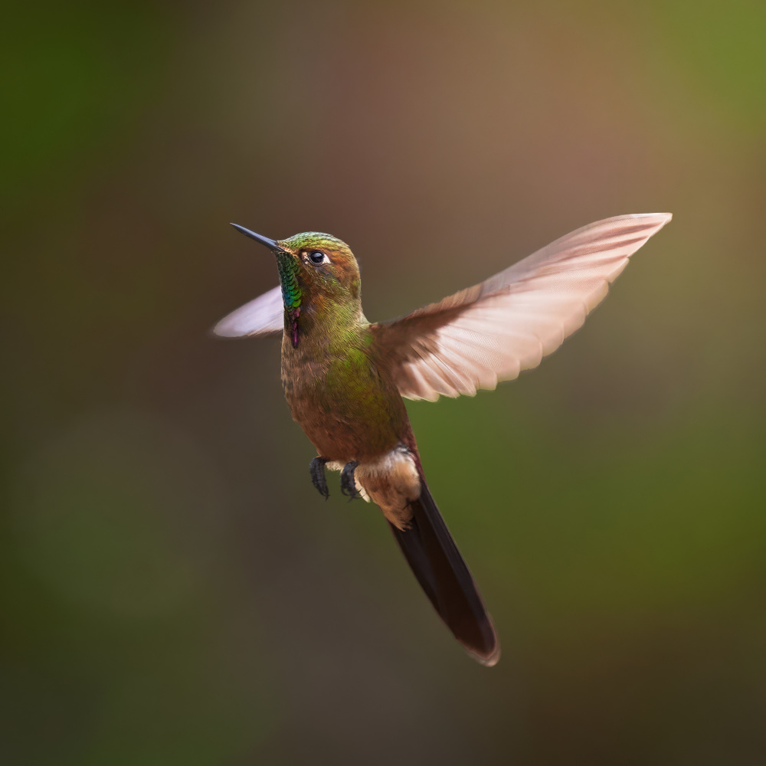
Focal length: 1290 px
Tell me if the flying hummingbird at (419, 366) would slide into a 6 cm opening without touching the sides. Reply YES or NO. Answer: NO
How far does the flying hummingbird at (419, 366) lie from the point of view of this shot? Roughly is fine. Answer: Roughly 26 cm from the viewpoint.
